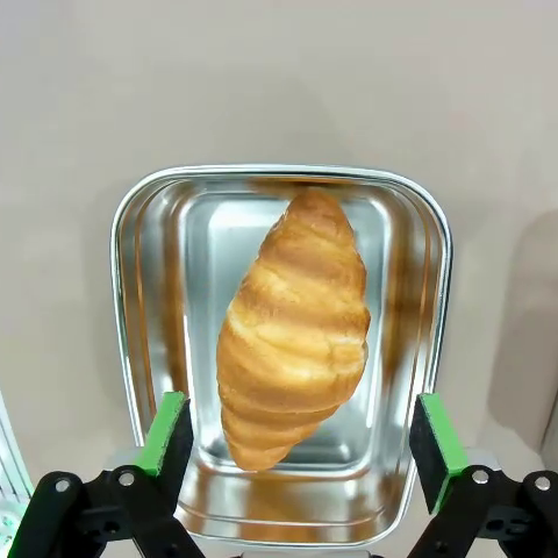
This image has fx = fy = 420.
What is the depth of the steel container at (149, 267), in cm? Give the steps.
Physical size ~ 12.7 cm
Edges: (119, 353), (437, 363)
Size in the image = sqrt((437 - 119)**2 + (363 - 353)**2) = 318 px
Distance = focal length * physical size / size in the image = 420 * 12.7 / 318 = 16.8 cm
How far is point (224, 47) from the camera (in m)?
0.177
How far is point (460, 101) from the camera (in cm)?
18.2
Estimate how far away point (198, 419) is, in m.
0.226
